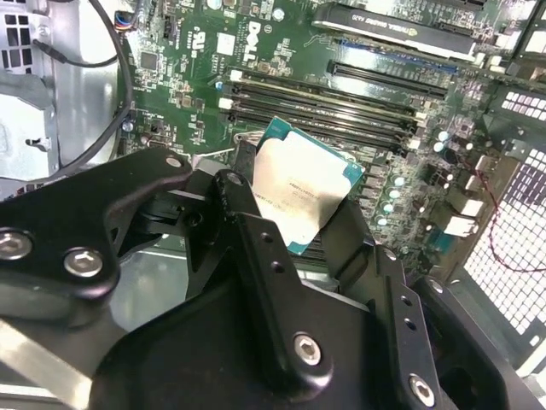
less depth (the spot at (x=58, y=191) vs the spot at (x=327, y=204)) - The spot at (x=58, y=191)
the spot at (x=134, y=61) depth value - 0.24 m
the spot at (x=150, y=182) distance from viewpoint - 0.09 m
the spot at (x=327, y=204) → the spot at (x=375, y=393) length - 0.09 m
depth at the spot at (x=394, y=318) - 0.08 m
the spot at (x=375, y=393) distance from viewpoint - 0.07 m
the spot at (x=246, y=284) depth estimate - 0.08 m
